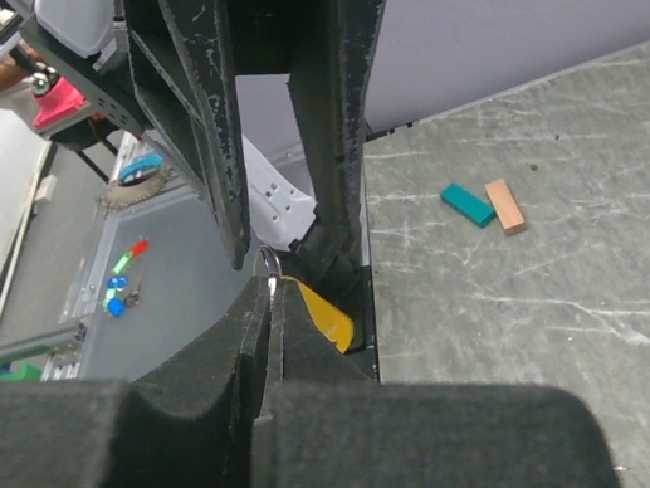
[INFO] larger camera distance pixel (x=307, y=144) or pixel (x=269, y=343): pixel (x=307, y=144)
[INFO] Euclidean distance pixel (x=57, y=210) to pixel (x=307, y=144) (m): 2.880
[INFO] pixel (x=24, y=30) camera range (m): 0.420
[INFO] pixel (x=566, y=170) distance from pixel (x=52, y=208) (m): 2.677
